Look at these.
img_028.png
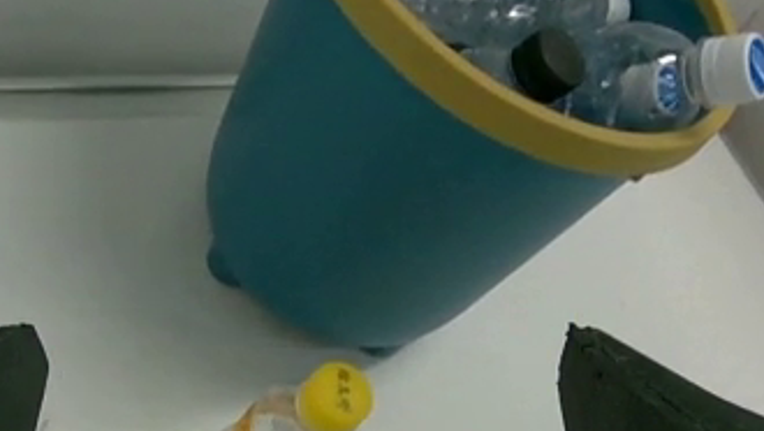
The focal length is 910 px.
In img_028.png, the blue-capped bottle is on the right.
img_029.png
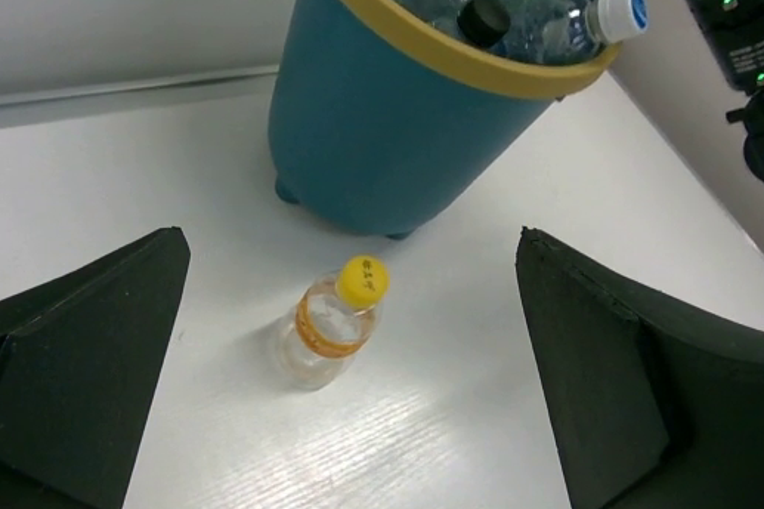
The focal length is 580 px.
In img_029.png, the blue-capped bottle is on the right.
